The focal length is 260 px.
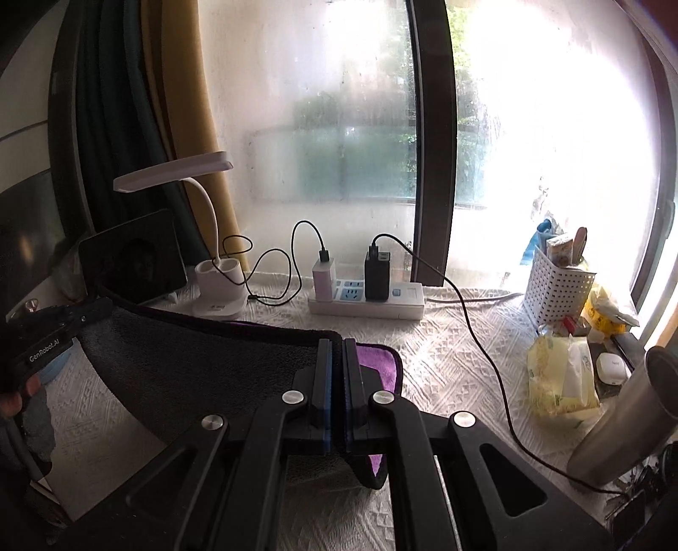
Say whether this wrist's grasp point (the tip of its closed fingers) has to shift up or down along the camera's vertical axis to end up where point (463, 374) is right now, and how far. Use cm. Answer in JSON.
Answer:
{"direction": "down", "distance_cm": 8.6}

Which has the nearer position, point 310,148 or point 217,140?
point 217,140

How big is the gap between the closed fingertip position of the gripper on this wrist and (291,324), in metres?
0.285

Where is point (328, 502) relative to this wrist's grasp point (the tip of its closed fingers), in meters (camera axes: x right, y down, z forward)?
(-0.009, 0.164, 0.042)

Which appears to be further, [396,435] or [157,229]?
[157,229]

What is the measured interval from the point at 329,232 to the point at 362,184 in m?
0.139

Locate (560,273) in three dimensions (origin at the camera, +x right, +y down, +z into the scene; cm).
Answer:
(32.3, -0.7, 27.5)

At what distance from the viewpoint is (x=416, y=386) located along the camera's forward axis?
284 millimetres

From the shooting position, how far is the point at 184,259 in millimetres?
519

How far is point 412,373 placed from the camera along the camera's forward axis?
0.993 ft

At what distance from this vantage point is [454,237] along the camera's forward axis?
52.0 centimetres

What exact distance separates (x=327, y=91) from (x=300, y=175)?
0.199 m

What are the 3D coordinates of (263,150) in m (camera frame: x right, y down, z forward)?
(-0.164, -0.290, 0.526)

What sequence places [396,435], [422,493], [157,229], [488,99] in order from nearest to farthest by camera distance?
[422,493] → [396,435] → [488,99] → [157,229]

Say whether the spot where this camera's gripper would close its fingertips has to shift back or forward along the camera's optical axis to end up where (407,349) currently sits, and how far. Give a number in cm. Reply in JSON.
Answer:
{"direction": "forward", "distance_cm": 21.3}

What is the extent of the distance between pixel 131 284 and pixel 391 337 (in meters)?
0.511

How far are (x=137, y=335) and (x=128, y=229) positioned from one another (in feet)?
1.340

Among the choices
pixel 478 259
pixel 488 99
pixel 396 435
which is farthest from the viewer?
pixel 478 259

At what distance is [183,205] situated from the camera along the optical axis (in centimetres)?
45.7

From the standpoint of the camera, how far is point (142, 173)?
0.213 meters

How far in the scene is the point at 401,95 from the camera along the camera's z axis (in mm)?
416

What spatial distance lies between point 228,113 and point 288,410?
0.637m

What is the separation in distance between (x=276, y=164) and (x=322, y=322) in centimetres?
36.9

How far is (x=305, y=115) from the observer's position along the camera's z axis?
18.62 inches

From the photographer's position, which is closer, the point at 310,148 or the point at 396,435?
the point at 396,435

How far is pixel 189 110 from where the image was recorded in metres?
0.336

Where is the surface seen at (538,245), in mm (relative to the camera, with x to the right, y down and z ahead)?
(333, -55, 334)
